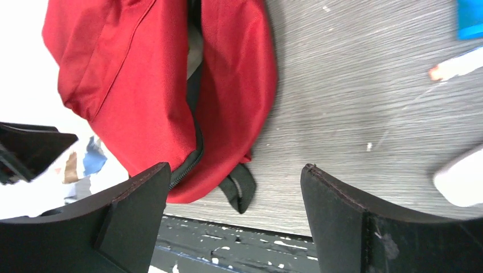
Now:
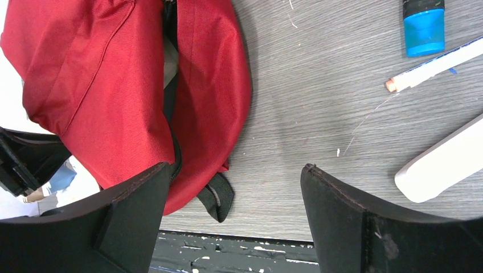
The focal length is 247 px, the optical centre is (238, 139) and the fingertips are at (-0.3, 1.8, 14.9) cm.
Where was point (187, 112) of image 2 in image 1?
[211, 101]
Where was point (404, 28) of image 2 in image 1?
[456, 6]
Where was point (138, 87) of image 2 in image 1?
[163, 76]
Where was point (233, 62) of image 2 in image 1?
[259, 49]
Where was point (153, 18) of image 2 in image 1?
[178, 4]
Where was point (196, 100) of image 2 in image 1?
[220, 89]
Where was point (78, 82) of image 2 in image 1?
[107, 69]
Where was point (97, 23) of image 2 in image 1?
[125, 10]
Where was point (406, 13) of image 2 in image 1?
out of view
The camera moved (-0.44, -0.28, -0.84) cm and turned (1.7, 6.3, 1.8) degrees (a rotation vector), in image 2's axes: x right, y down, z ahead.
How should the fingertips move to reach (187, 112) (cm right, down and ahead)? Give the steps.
Match in image 1: (211, 101)
Lens distortion: small
Corrected for the turn = (211, 101) rotated by (-1.7, -6.3, -1.8) degrees = (182, 109)
Parallax in x = 182 - 187 = -5 px, too small to triangulate
Estimated depth ≈ 28.3 cm
Right of the camera = (x - centre x) * depth / focal length = (187 - 238) * 28.3 / 247 = -5.8 cm
Down from the camera = (y - centre y) * depth / focal length = (112 - 139) * 28.3 / 247 = -3.1 cm
Offset = (right, down, depth) - fingertips = (-5.8, -3.1, 28.3) - (-0.3, 1.8, 14.9) = (-5.5, -4.9, 13.4) cm
Between the fingers? no
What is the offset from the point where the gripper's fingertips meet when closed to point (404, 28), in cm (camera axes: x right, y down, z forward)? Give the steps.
Match in image 1: (456, 6)
Lens distortion: small
Corrected for the turn = (456, 6) rotated by (-1.7, -6.3, -1.8) degrees = (405, 20)
Parallax in y = 20 - 28 = -8 px, too small to triangulate
Estimated depth ≈ 21.2 cm
Right of the camera ≈ 14.5 cm
Down from the camera ≈ -9.7 cm
Offset = (right, down, depth) - fingertips = (14.5, -9.7, 21.2) - (-0.3, 1.8, 14.9) = (14.8, -11.5, 6.3) cm
Between the fingers? no
